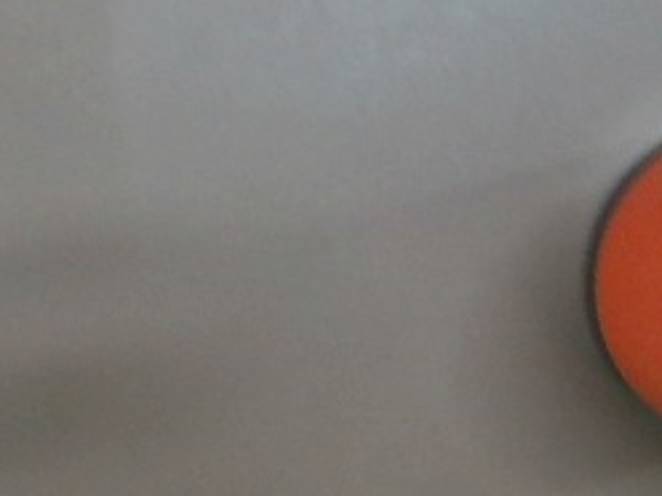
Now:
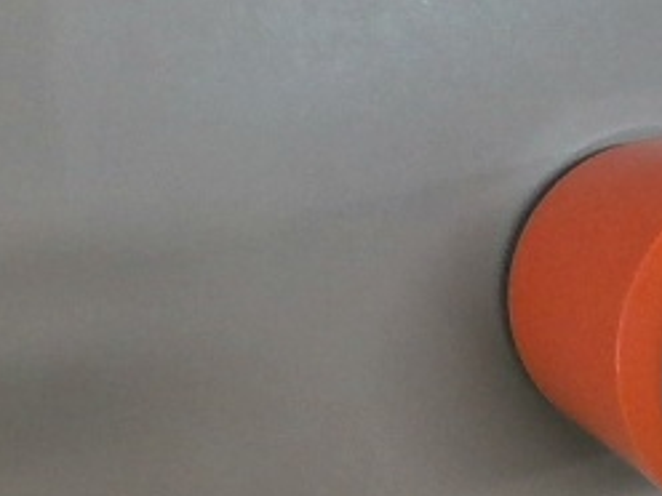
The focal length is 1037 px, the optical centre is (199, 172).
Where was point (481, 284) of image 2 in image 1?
[565, 276]
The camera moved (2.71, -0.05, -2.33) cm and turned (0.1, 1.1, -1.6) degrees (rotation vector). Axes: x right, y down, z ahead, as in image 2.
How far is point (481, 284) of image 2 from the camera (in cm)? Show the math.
Same point in image 1: (565, 276)
Lens distortion: small
Corrected for the turn = (565, 276) rotated by (-0.1, -1.1, 1.6) degrees = (540, 287)
Shift in x = 540 − 481 = 59 px
Pixels from centre = 540 − 199 = 341 px
Depth = (focal length × move right − pixels from centre × move ahead) / shift = (1037 × 2.71 − 341 × (-2.33)) / 59 = (2810.27 − (-794.53)) / 59 = 3604.8 / 59 = 61.1 cm
